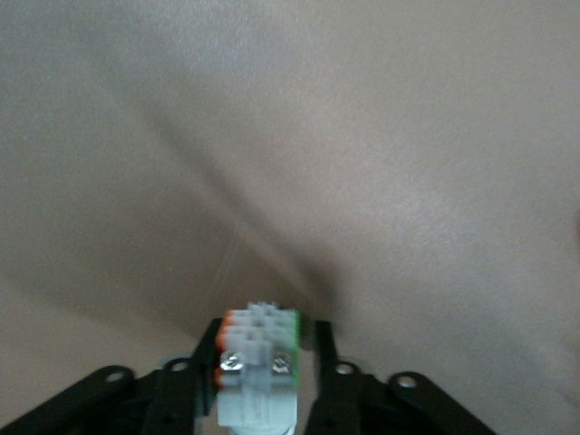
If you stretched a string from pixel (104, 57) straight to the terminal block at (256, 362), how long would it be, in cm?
About 12.6 cm

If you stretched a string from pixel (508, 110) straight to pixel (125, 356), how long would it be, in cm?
About 19.6 cm

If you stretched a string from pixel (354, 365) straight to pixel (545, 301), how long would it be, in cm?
About 10.0 cm

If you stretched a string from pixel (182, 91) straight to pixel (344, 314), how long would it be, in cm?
About 11.5 cm

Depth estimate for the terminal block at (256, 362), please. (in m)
About 0.120 m

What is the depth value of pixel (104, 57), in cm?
About 13.2 cm

